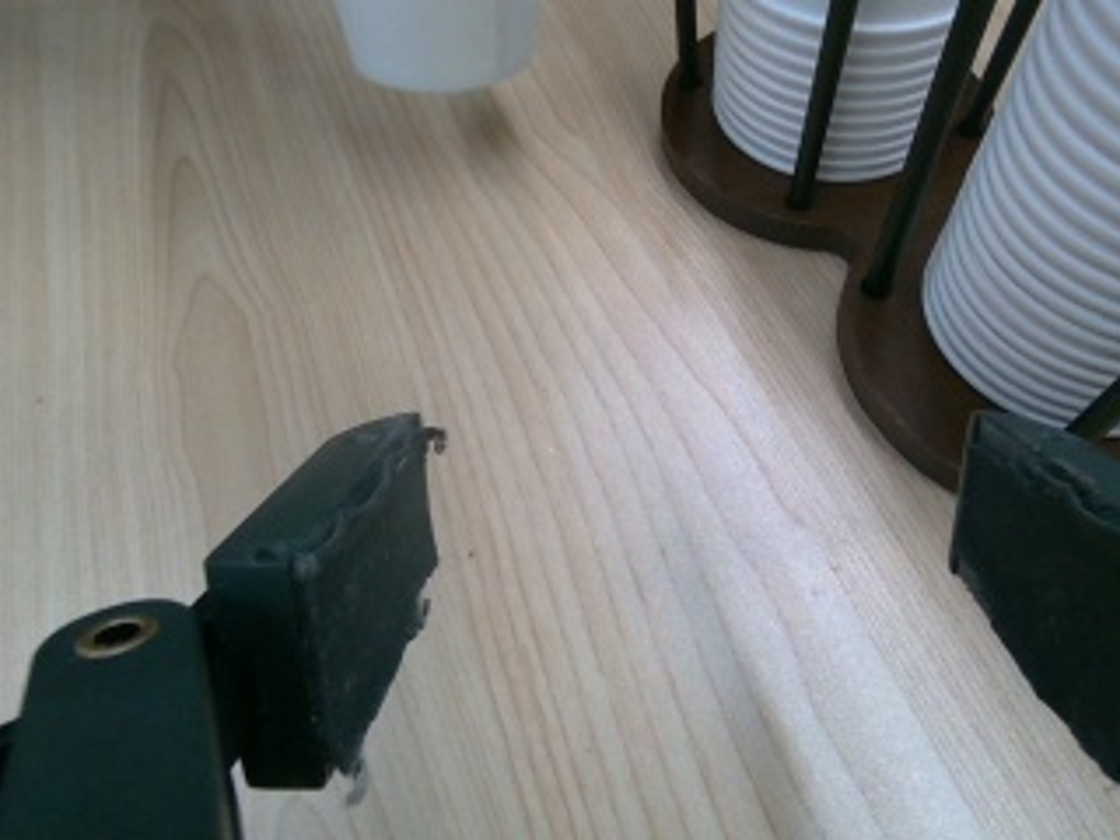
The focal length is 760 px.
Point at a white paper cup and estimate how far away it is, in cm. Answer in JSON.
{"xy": [428, 43], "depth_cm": 20.4}
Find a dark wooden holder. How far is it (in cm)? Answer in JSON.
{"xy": [918, 400], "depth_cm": 19.2}
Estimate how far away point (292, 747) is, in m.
0.07
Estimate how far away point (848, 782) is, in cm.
15.9
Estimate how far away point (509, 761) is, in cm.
16.4
